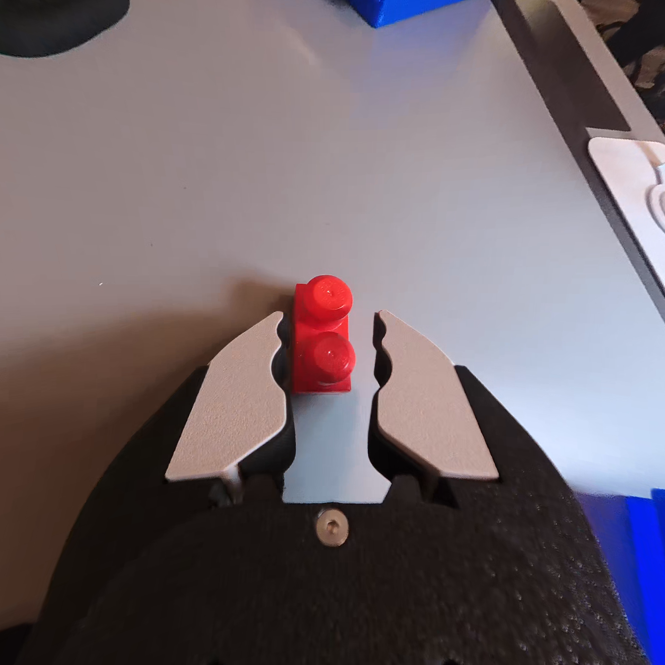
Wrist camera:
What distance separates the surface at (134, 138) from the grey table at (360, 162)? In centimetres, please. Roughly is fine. ~16 centimetres
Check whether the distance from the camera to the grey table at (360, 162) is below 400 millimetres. Yes
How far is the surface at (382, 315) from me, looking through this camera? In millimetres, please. ~121 millimetres
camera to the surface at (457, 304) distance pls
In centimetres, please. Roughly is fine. ~21 centimetres
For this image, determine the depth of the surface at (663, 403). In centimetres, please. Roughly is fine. ~23 centimetres
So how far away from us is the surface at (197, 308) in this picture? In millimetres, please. ~165 millimetres
